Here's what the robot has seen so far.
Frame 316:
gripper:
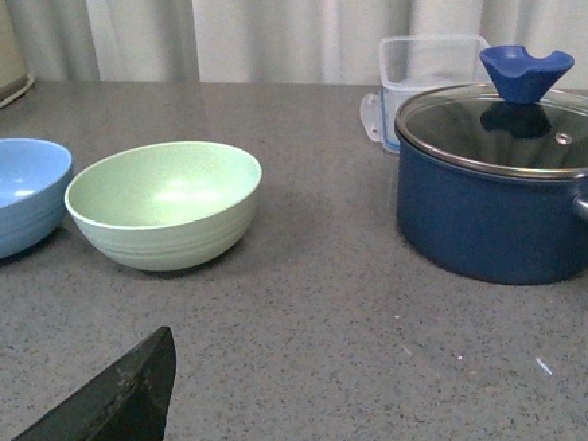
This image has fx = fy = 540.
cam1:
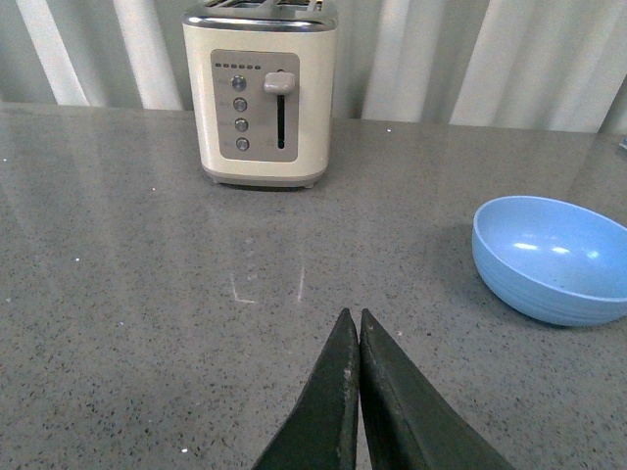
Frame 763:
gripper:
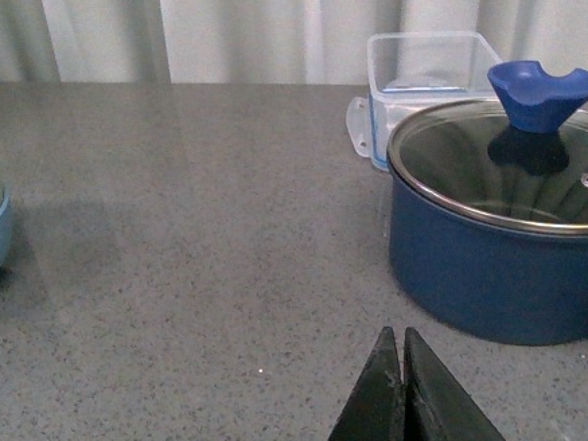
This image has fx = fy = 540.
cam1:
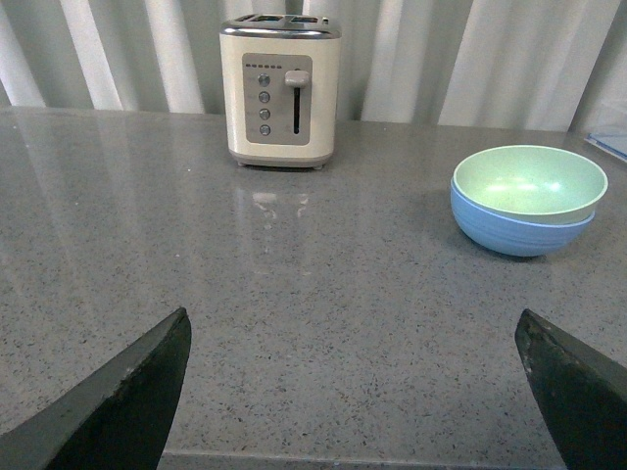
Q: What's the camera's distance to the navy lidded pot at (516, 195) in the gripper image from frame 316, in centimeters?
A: 30.7
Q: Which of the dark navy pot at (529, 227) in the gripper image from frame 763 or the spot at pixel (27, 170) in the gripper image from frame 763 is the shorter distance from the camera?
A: dark navy pot at (529, 227) in the gripper image from frame 763
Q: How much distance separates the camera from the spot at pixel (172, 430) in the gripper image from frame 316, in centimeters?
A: 26.7
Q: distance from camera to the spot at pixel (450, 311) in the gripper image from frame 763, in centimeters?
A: 30.4
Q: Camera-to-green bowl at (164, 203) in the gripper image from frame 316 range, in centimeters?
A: 43.4
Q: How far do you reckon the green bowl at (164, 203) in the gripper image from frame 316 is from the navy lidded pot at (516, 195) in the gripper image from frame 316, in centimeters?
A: 26.5
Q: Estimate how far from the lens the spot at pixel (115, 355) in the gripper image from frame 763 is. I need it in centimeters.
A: 31.2
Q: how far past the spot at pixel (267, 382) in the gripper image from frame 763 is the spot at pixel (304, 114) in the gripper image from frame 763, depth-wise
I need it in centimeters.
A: 31.9
